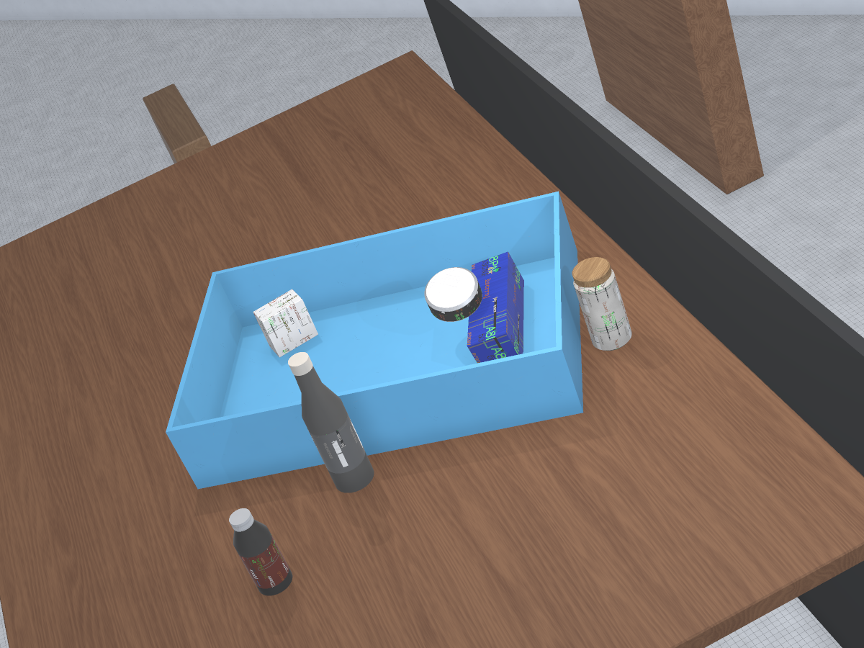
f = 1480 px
Question: What's the depth of the box at (x=497, y=310) in this frame? Tell me briefly.
Answer: I'd estimate 224 cm.

Question: Could you estimate how far the bottle at (x=331, y=428) is from the camera? Tell me briefly.
Answer: Around 206 cm.

Question: Find the depth of the jar at (x=601, y=304). Tell me briefly.
Answer: Close to 214 cm.

